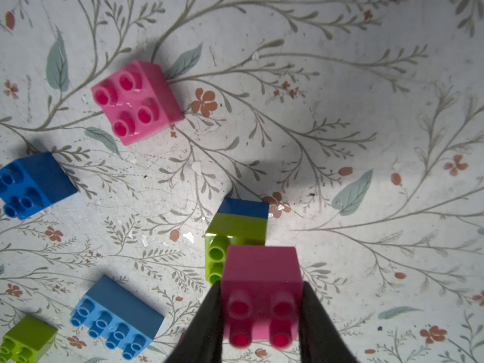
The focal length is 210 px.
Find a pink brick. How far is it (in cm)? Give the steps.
Location: (134, 96)
Edges: (106, 116), (167, 85)
Apparent size = √((167 - 106)² + (116 - 85)²) = 68 px
True size ≈ 3.6 cm
Distance = focal length · true size / apparent size = 210 · 3.6 / 68 = 11.1 cm
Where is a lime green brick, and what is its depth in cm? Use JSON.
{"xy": [27, 341], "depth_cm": 18.8}
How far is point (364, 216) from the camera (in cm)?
13.8
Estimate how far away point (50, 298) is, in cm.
19.1
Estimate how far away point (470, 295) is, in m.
0.151
